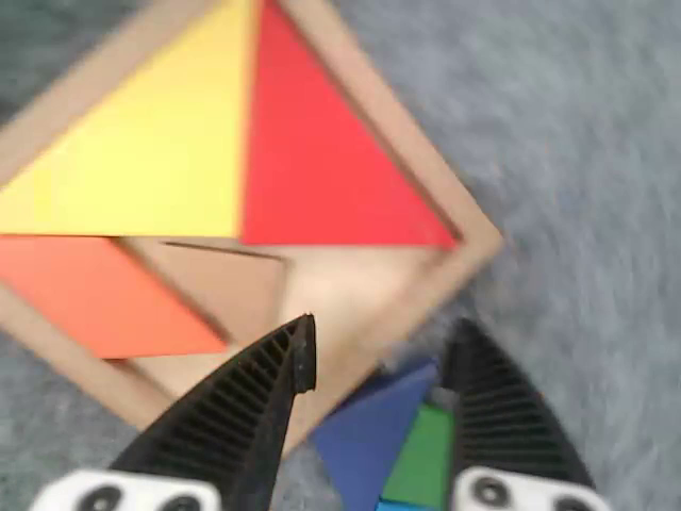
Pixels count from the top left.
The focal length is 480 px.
please estimate depth for the red triangle at (320, 160)
[mm] Use a full sentence.
Answer: The distance between the lens and the red triangle at (320, 160) is 143 mm.
What depth would a depth sensor at the camera report for the point at (33, 468)? [mm] Use a full sentence.
Answer: The distance from the camera to the point at (33, 468) is 147 mm.
depth from camera for the point at (646, 290)
[mm] Use a full sentence.
Answer: The distance from the camera to the point at (646, 290) is 196 mm.
Determine whether the point at (418, 383) is located at a distance greater than 200 mm from the camera. Yes or no?
Answer: no
Could you tell me how far apart the red triangle at (320, 160) and the point at (419, 413) really are? [mm] Use a full sentence.
Answer: The real-world distance between the red triangle at (320, 160) and the point at (419, 413) is approximately 94 mm.
Is the point at (663, 377) less than 500 mm away from where the picture was taken? Yes or no?
Answer: yes
